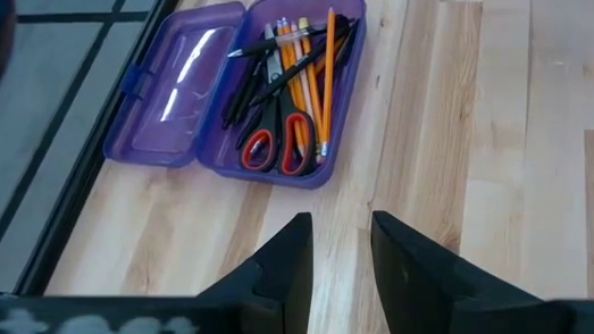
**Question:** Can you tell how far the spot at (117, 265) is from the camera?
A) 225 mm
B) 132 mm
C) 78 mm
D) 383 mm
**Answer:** D) 383 mm

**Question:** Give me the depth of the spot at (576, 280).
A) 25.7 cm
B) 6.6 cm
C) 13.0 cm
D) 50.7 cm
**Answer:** A) 25.7 cm

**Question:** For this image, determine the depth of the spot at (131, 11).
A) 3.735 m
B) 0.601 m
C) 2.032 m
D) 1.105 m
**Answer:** C) 2.032 m

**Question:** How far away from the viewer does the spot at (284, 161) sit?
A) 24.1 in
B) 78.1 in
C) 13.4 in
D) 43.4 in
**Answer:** C) 13.4 in

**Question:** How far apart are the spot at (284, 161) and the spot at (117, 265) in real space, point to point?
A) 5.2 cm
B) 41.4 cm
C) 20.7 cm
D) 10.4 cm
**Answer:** C) 20.7 cm

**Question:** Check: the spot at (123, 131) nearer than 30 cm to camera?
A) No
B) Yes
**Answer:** A) No

